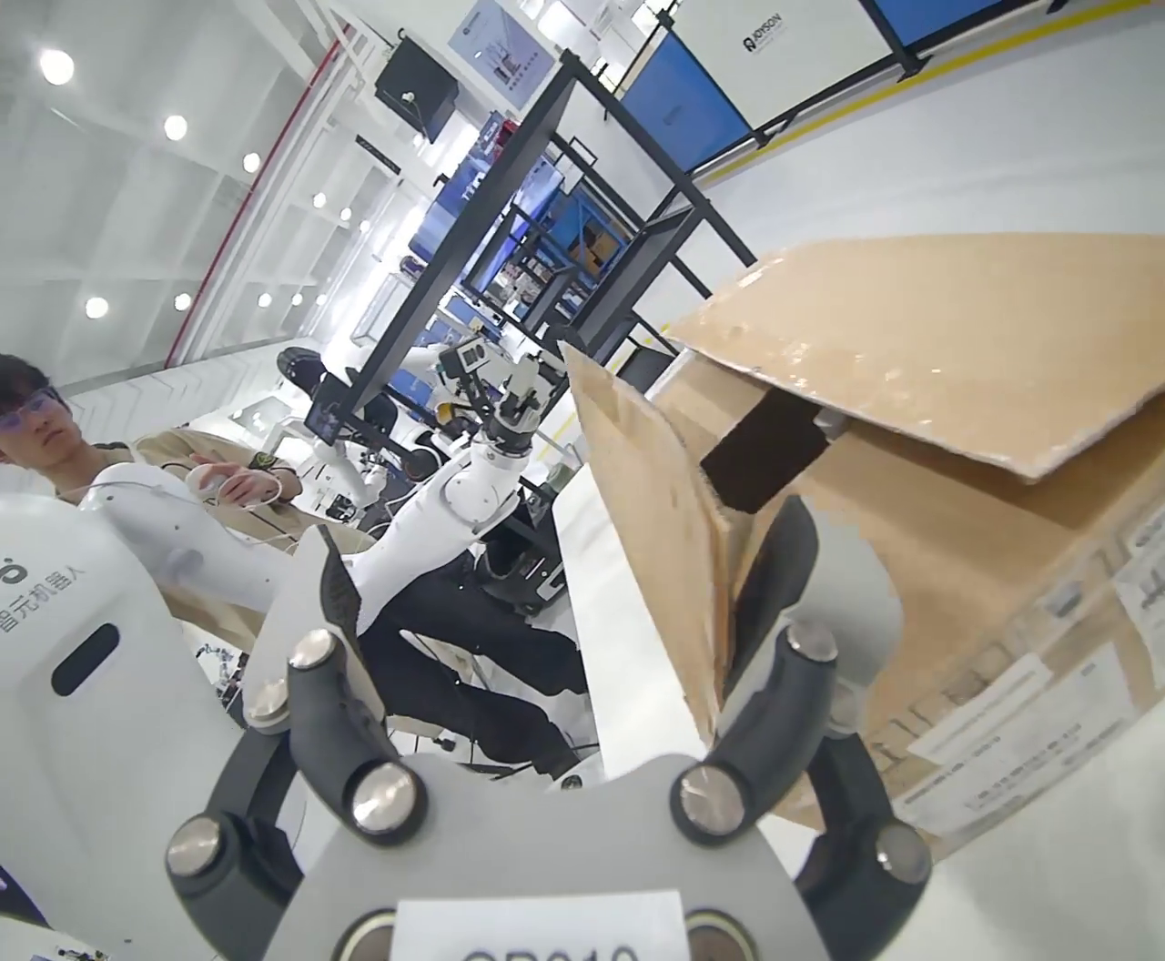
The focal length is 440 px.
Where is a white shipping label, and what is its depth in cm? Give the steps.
Position in the image: (965, 729)
Opposite edges: (926, 758), (1044, 665)
Span in the image = sqrt((1044 - 926)**2 + (758 - 665)**2) = 150 px
Physical span ~ 5.1 cm
Depth = focal length * physical span / span in the image = 440 * 5.1 / 150 = 15.0 cm
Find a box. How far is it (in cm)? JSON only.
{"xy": [997, 371], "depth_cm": 13.8}
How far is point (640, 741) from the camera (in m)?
0.390
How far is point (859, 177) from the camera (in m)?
1.863
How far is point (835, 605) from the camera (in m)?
0.074
